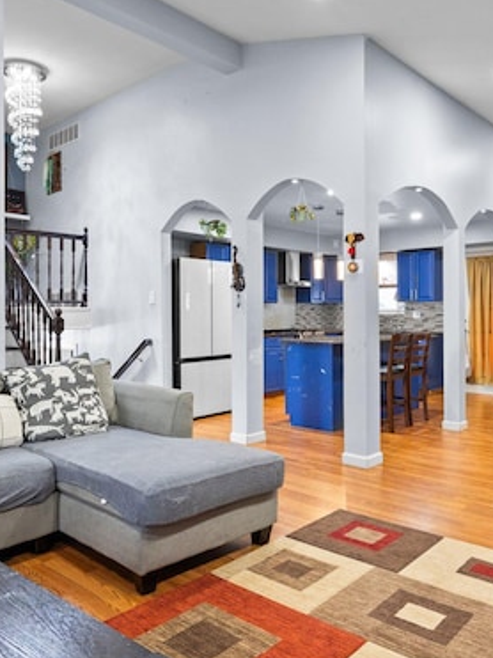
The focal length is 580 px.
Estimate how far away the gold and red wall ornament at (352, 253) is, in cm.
469.1
